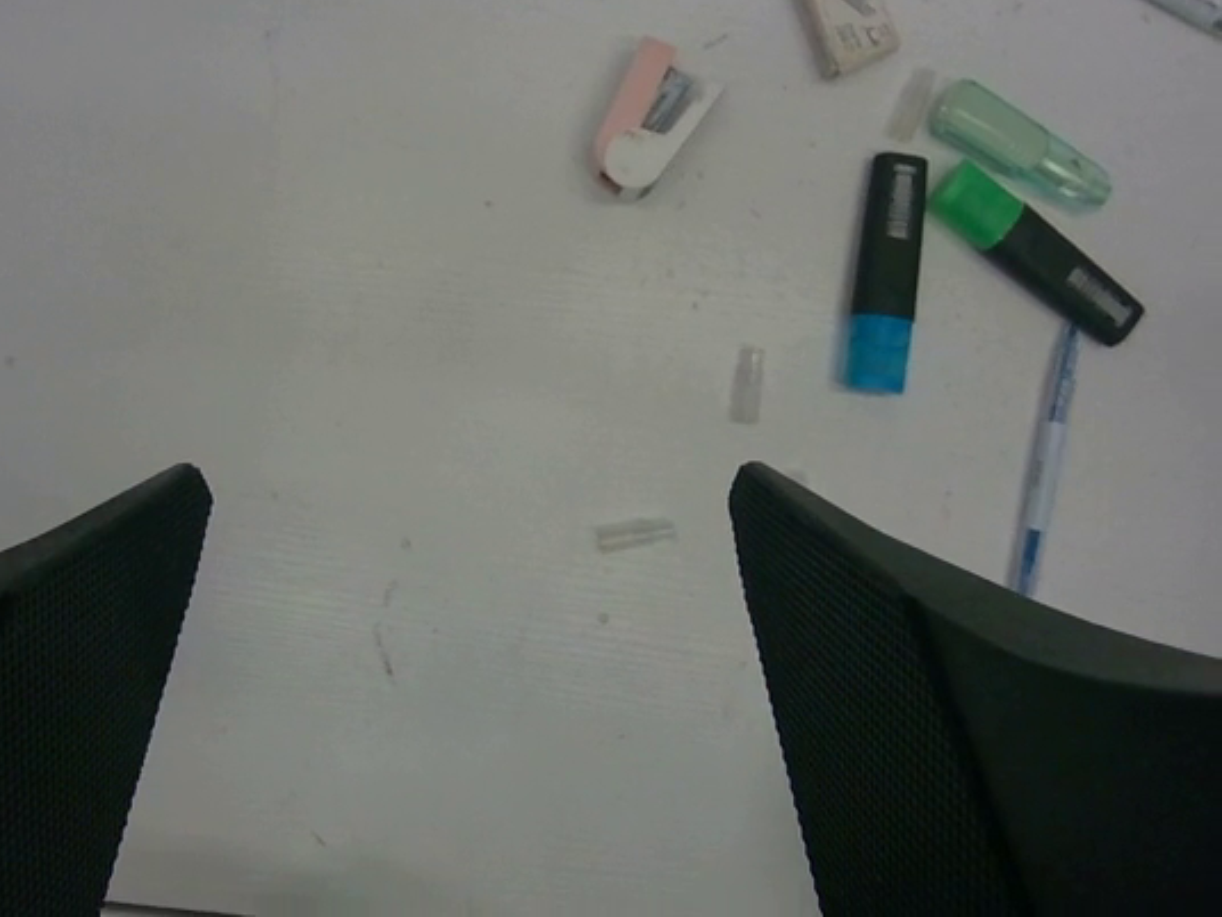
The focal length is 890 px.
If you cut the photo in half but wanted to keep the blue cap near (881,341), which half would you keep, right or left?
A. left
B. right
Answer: B.
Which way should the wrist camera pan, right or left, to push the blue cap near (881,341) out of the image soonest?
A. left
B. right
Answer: A.
